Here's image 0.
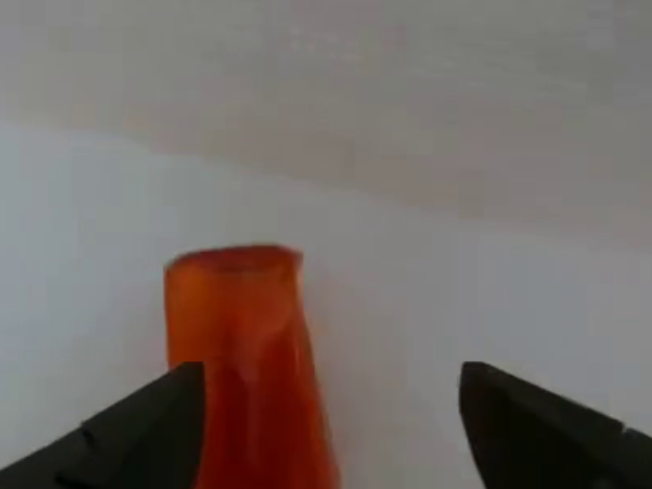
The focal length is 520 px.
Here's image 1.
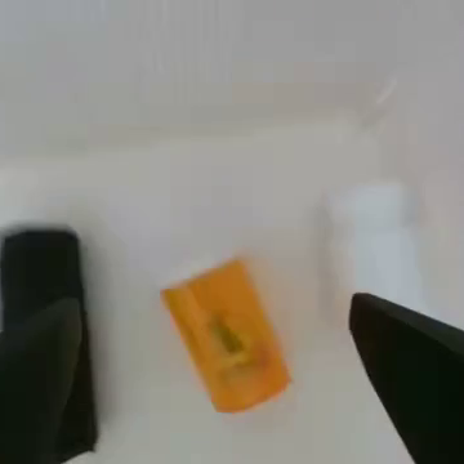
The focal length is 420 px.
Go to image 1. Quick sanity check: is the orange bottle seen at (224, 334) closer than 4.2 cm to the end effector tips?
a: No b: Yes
a
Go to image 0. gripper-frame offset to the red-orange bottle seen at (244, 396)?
left 1.9 cm, then down 0.9 cm, then forward 0.9 cm
